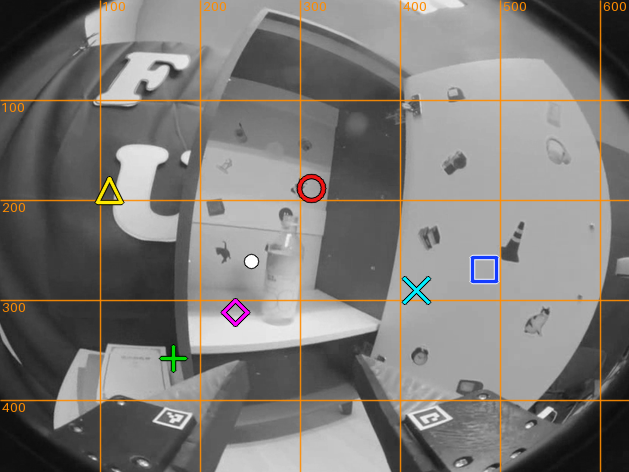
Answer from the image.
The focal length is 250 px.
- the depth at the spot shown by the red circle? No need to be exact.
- 66 cm
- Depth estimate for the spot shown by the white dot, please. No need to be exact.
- 59 cm
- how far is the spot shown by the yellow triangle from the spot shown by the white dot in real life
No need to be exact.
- 49 cm
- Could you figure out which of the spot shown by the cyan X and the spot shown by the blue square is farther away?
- The spot shown by the cyan X
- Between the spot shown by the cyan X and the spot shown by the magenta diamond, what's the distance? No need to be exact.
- 34 cm
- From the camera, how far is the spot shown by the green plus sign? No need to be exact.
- 60 cm
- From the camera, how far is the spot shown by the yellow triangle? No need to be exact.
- 50 cm
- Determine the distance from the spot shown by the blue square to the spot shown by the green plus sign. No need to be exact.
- 88 cm
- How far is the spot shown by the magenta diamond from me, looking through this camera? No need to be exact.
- 42 cm
